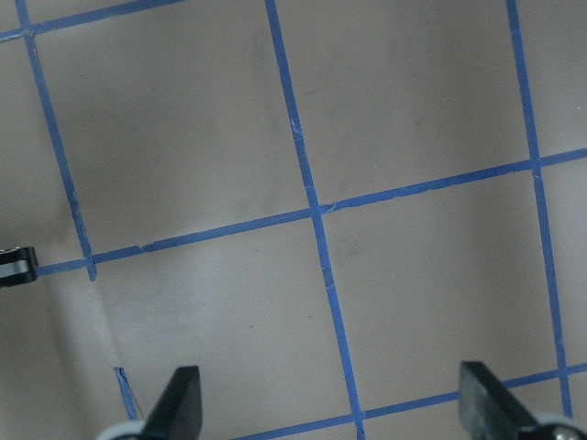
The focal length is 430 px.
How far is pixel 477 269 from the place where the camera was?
46.2cm

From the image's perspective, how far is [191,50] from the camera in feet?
1.396

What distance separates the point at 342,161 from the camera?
44.4 centimetres

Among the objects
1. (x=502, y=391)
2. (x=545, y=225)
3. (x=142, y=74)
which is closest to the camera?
(x=502, y=391)

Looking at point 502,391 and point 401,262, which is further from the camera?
point 401,262

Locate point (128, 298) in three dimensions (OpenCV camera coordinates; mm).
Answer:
(-179, 84, 459)

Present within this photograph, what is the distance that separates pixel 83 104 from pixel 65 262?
16.7 cm

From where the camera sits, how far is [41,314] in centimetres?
46.0

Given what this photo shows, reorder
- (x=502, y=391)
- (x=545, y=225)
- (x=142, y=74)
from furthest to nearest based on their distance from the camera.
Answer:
(x=545, y=225)
(x=142, y=74)
(x=502, y=391)

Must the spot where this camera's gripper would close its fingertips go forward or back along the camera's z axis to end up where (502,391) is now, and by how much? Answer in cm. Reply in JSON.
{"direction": "back", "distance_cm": 3.8}

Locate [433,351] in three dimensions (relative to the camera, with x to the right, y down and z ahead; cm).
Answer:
(15.3, 14.6, 47.4)

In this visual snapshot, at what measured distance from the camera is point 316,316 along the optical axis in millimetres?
466

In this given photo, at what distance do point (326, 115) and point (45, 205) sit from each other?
1.008 ft

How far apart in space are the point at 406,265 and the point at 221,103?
0.259 metres

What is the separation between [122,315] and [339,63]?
1.152 ft

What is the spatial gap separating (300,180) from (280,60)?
0.121m

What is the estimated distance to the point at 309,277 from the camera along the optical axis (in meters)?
0.460

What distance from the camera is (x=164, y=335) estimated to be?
1.528 feet

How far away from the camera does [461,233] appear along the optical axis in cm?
45.6

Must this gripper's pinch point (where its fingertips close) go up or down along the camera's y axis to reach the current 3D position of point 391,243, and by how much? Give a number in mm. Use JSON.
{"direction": "up", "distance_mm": 33}

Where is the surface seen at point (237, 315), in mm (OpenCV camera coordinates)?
(-63, 104, 464)

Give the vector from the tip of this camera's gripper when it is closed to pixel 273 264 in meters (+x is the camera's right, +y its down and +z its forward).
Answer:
(-0.035, -0.010, 0.297)

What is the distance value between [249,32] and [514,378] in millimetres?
471

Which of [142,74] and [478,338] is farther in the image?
[478,338]

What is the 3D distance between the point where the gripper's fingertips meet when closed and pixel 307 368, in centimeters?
33.1

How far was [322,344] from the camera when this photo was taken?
47.0 centimetres
